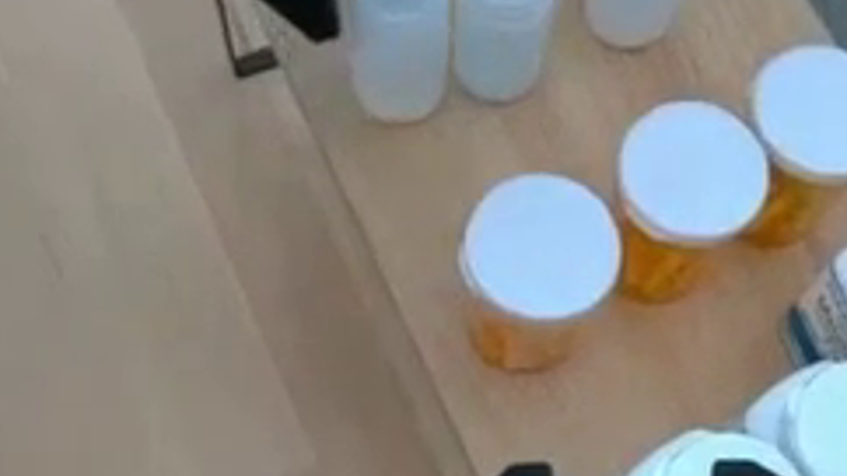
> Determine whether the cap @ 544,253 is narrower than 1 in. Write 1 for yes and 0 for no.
0
